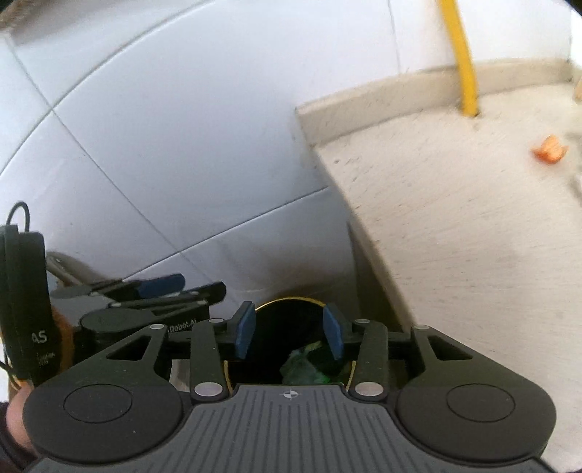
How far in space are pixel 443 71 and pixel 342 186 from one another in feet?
0.626

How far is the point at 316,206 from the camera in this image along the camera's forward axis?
0.349m

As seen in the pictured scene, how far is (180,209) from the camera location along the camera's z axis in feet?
0.944

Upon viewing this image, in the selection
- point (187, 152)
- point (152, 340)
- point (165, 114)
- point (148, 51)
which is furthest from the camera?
point (187, 152)

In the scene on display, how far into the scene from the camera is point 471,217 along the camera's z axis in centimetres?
17.2

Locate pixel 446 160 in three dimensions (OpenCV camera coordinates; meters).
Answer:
(0.137, -0.079, 0.205)

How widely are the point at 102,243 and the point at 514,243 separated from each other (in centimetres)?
42.9

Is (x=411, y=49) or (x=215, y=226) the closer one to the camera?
(x=411, y=49)

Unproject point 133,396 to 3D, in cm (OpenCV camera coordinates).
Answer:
(-3.6, 3.3, 4.7)

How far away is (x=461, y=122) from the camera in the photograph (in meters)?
0.224

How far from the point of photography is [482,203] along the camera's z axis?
0.174m

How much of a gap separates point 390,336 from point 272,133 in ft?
0.740

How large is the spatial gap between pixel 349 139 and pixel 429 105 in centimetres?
10.8

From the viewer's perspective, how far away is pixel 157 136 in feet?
0.699

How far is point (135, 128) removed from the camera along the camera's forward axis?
198 mm

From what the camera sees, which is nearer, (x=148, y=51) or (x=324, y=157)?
(x=148, y=51)

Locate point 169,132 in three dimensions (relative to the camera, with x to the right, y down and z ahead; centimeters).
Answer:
(-11.4, -10.7, 21.5)

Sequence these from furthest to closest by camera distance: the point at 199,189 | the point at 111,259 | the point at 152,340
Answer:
the point at 111,259 → the point at 199,189 → the point at 152,340

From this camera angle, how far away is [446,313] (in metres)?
0.147

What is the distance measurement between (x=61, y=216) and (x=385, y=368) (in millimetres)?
349

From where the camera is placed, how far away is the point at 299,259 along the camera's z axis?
42.9 centimetres

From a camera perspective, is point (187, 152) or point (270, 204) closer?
point (187, 152)

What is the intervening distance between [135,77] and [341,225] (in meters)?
0.324
